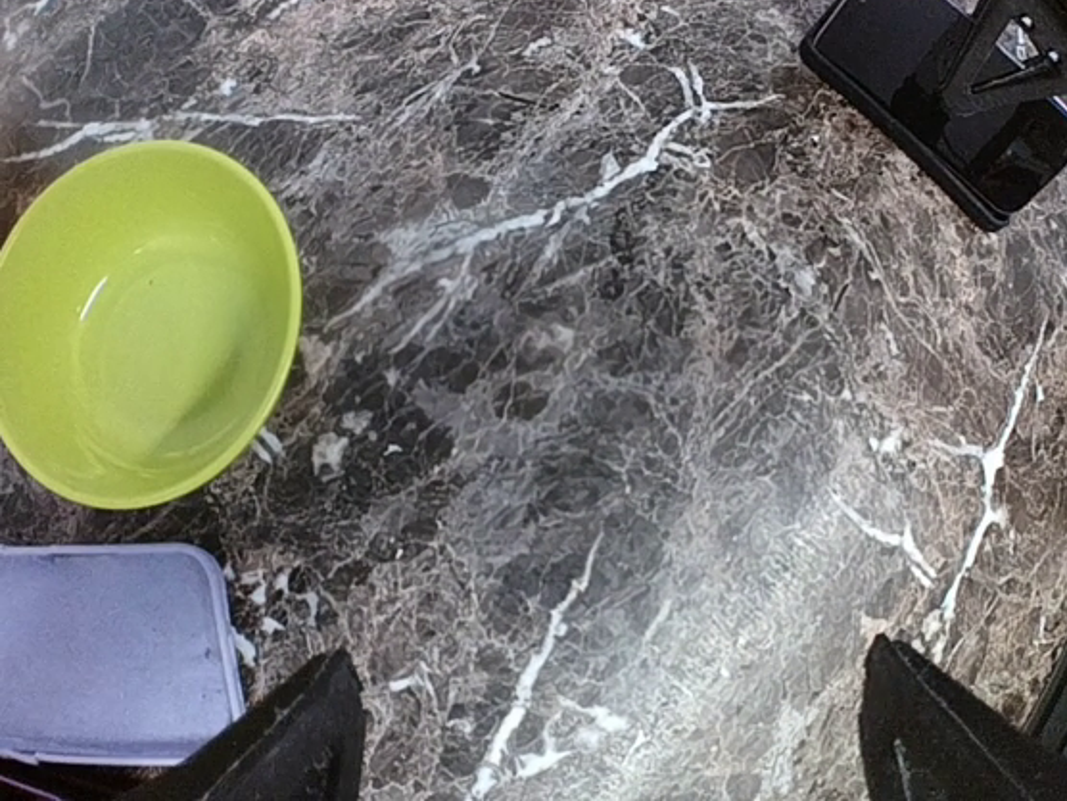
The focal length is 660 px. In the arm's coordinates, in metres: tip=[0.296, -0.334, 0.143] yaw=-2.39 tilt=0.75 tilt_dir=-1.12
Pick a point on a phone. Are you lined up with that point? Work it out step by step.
Phone: at (872, 43)
Going straight down, the gripper lands at: (511, 607)
Offset right in the image ≈ 0.184 m
Offset up in the image ≈ 0.269 m
Image right, in the arm's axes = (cos(yaw), sin(yaw)) = (cos(-2.39), sin(-2.39)) = (-0.731, -0.683)
Image up, in the arm's axes = (-sin(yaw), cos(yaw)) = (0.683, -0.731)
Move = offset right × image right + offset up × image up = 0.184 × (-0.731, -0.683) + 0.269 × (0.683, -0.731) = (0.049, -0.322) m
Goal = tip + move = (0.296, -0.334) + (0.049, -0.322) = (0.345, -0.656) m
Distance to move = √(0.049² + (-0.322)²) = 0.326 m
Lined up (within 0.02 m)? 0.326 ≥ 0.02, so no
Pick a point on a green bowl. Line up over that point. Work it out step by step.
Green bowl: at (150, 287)
Going straight down, the gripper lands at: (511, 607)
Offset right in the image ≈ -0.134 m
Offset up in the image ≈ 0.103 m
Image right, in the arm's axes = (cos(yaw), sin(yaw)) = (cos(-2.39), sin(-2.39)) = (-0.731, -0.683)
Image up, in the arm's axes = (-sin(yaw), cos(yaw)) = (0.683, -0.731)
Move = offset right × image right + offset up × image up = -0.134 × (-0.731, -0.683) + 0.103 × (0.683, -0.731) = (0.168, 0.016) m
Goal = tip + move = (0.296, -0.334) + (0.168, 0.016) = (0.464, -0.318) m
Distance to move = √(0.168² + 0.016²) = 0.169 m
Lined up before moving (within 0.02 m)? 0.169 ≥ 0.02, so no
